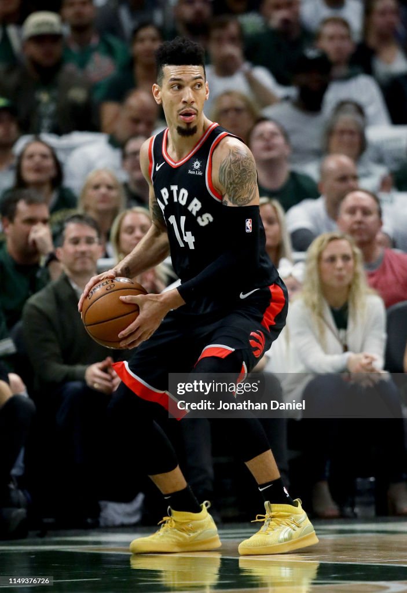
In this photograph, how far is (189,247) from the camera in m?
9.50

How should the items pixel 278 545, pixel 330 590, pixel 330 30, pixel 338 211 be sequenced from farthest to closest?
1. pixel 330 30
2. pixel 338 211
3. pixel 278 545
4. pixel 330 590

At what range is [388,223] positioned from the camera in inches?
737

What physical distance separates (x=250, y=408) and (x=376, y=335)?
13.0 ft

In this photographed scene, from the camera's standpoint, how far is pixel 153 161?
991 cm

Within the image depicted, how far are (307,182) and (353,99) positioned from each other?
12.0ft

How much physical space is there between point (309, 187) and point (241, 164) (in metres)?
10.1

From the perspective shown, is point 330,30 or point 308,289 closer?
point 308,289

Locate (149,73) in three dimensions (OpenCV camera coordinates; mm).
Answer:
(-599, -2449, 21969)

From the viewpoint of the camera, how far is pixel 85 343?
13750mm

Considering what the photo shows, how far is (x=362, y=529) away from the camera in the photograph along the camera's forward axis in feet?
39.1

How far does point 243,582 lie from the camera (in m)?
6.94

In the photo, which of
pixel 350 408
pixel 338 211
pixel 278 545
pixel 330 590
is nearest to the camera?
pixel 330 590

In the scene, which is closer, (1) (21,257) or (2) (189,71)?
(2) (189,71)

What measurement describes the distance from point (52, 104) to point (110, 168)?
2.60 metres

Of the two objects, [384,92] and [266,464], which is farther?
[384,92]

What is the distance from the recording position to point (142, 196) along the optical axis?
715 inches

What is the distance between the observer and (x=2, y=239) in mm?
16375

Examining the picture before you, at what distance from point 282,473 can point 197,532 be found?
2.46 m

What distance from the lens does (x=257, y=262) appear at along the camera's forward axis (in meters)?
9.22

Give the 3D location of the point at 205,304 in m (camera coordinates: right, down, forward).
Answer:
(0.01, 0.04, 9.52)

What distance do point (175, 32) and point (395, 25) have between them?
2812 mm

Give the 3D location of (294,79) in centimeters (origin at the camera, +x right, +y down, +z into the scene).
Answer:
(98, -234, 2152)
